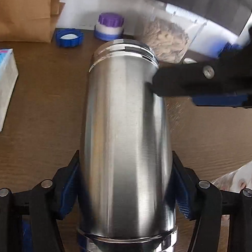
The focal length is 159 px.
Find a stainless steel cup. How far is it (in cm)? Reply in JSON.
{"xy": [126, 154], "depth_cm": 7.7}
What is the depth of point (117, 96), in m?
0.091
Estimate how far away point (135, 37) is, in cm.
32.1
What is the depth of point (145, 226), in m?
0.063
